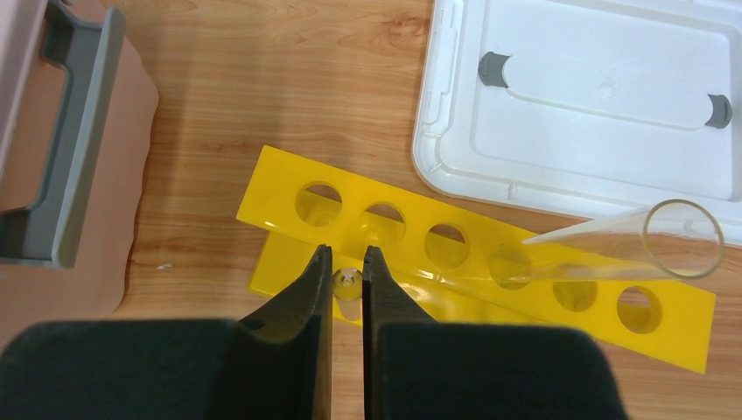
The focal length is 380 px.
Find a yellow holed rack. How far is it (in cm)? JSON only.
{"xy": [437, 262], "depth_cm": 17.6}
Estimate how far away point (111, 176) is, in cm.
21.4
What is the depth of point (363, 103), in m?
0.285
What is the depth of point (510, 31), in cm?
30.0
